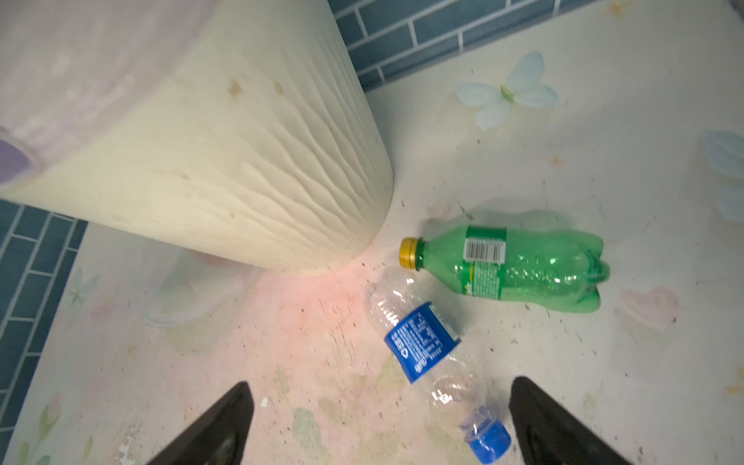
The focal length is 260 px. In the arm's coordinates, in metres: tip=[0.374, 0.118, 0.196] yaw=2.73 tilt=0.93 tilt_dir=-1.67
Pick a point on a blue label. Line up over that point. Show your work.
Blue label: at (422, 340)
Going straight down, the gripper lands at: (439, 375)
Error right in the picture ≈ -0.012 m
Error up in the picture ≈ 0.024 m
Picture right, in the arm's axes = (cos(yaw), sin(yaw)) = (cos(2.73), sin(2.73)) = (-0.916, 0.400)
Picture up, in the arm's axes = (-sin(yaw), cos(yaw)) = (-0.400, -0.916)
Move = error right × picture right + error up × picture up = -0.012 × (-0.916, 0.400) + 0.024 × (-0.400, -0.916) = (0.001, -0.027) m
New position = tip + move = (0.374, 0.118) + (0.001, -0.027) = (0.375, 0.091) m
Length of the move = √(0.001² + (-0.027)²) = 0.027 m
Lined up before moving (within 0.02 m)? 0.027 ≥ 0.02, so no
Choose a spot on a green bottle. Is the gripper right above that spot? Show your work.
Green bottle: at (546, 268)
Going straight down, the gripper lands at: (439, 375)
Error right in the picture ≈ 0.086 m
Error up in the picture ≈ 0.069 m
Picture right, in the arm's axes = (cos(yaw), sin(yaw)) = (cos(2.73), sin(2.73)) = (-0.916, 0.400)
Picture up, in the arm's axes = (-sin(yaw), cos(yaw)) = (-0.400, -0.916)
Move = error right × picture right + error up × picture up = 0.086 × (-0.916, 0.400) + 0.069 × (-0.400, -0.916) = (-0.106, -0.029) m
New position = tip + move = (0.374, 0.118) + (-0.106, -0.029) = (0.268, 0.089) m
Length of the move = √((-0.106)² + (-0.029)²) = 0.110 m
Lined up (within 0.02 m)? 0.110 ≥ 0.02, so no
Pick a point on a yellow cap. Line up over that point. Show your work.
Yellow cap: at (409, 243)
Going straight down, the gripper lands at: (439, 375)
Error right in the picture ≈ -0.021 m
Error up in the picture ≈ 0.110 m
Picture right, in the arm's axes = (cos(yaw), sin(yaw)) = (cos(2.73), sin(2.73)) = (-0.916, 0.400)
Picture up, in the arm's axes = (-sin(yaw), cos(yaw)) = (-0.400, -0.916)
Move = error right × picture right + error up × picture up = -0.021 × (-0.916, 0.400) + 0.110 × (-0.400, -0.916) = (-0.025, -0.109) m
New position = tip + move = (0.374, 0.118) + (-0.025, -0.109) = (0.349, 0.009) m
Length of the move = √((-0.025)² + (-0.109)²) = 0.112 m
Lined up before moving (within 0.02 m)? 0.112 ≥ 0.02, so no
